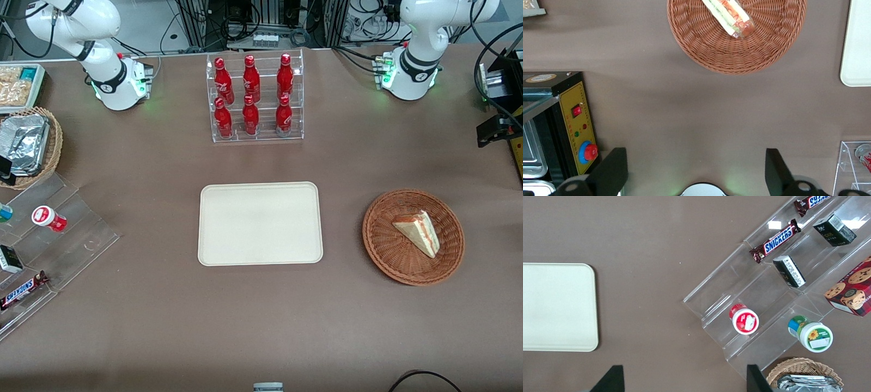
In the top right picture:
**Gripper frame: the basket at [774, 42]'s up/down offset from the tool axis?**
Moving 2.6 in up aligns it.

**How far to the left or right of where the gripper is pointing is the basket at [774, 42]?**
I'd say 5.9 in to the right.

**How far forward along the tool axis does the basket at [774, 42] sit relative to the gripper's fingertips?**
About 15.6 in, forward only.

